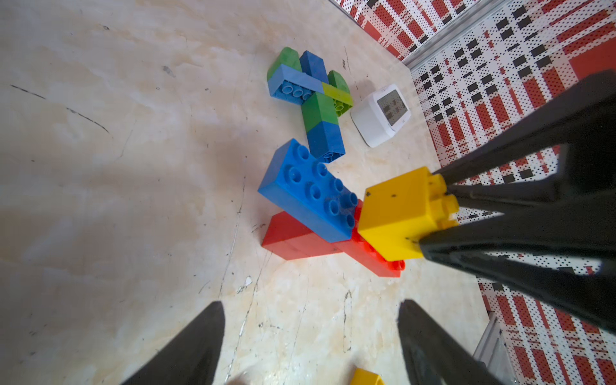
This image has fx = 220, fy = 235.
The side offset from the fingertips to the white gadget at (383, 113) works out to 12 cm right.
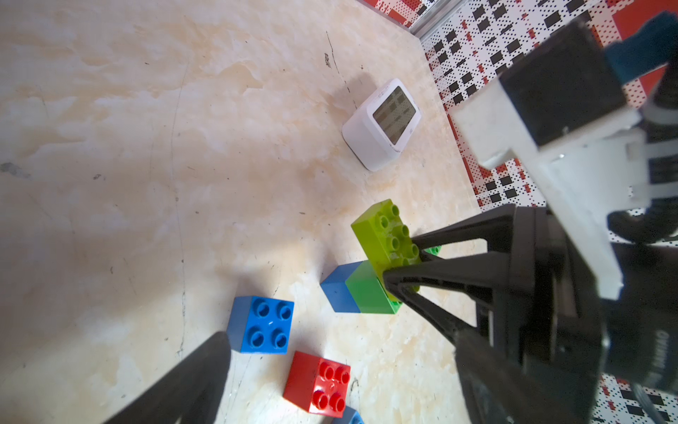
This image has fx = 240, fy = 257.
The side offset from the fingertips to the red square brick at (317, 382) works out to 2 cm left.
